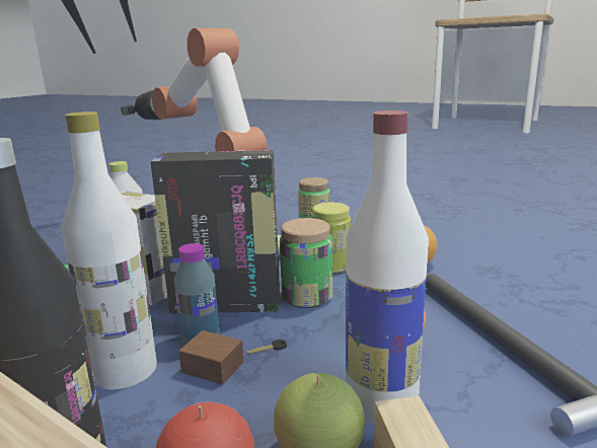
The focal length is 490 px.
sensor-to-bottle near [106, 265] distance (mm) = 504
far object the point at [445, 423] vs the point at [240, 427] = point at [445, 423]
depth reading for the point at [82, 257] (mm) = 499
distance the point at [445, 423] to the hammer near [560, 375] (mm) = 140
